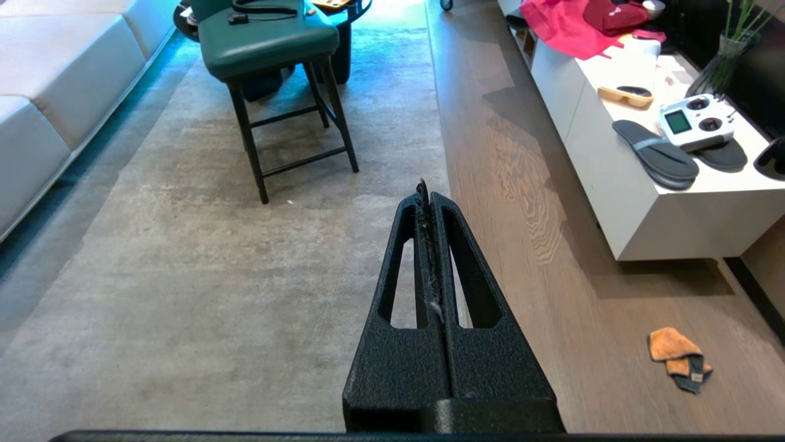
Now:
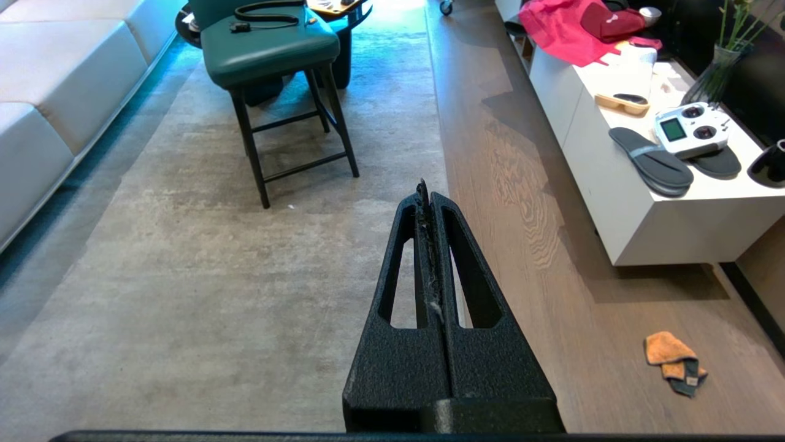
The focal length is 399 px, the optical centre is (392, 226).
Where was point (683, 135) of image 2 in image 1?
[688, 127]
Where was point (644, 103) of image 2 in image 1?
[648, 95]
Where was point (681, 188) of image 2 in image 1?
[686, 180]
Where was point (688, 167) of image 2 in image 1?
[693, 159]
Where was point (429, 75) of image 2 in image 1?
[430, 71]
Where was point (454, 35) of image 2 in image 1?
[454, 30]
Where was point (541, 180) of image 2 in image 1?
[543, 175]
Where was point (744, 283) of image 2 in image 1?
[750, 278]
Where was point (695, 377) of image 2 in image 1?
[700, 373]
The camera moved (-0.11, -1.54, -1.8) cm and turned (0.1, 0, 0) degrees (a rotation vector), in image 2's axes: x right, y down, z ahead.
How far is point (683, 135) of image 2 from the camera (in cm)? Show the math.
Match in image 1: (688, 127)
Lens distortion: small
Without the rotation = (688, 127) rotated by (-0.1, 0, 0) degrees = (688, 128)
Shift in y = 128 - 135 = -7 px, too small to triangulate
Estimated depth ≈ 110.1 cm
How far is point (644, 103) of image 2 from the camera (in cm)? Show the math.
Match in image 1: (648, 95)
Lens distortion: small
Without the rotation = (648, 95) rotated by (-0.1, 0, 0) degrees = (648, 96)
Shift in y = 96 - 103 = -7 px, too small to triangulate
Estimated depth ≈ 122.2 cm
